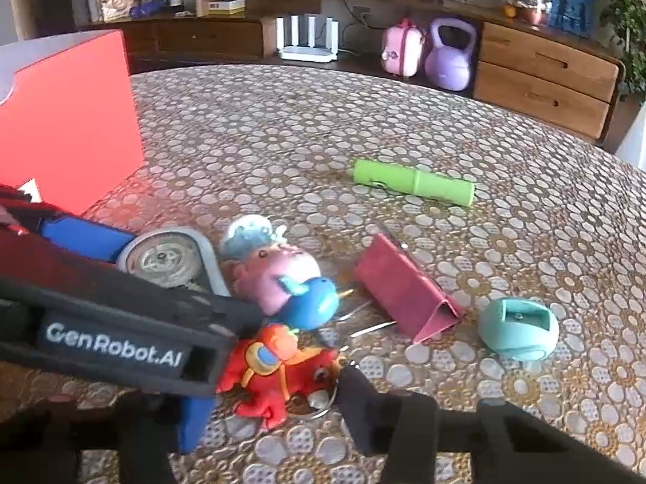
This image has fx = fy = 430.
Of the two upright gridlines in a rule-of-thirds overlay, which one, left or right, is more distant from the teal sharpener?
left
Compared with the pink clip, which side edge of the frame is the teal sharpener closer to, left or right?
right
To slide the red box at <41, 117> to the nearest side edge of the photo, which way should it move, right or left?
left
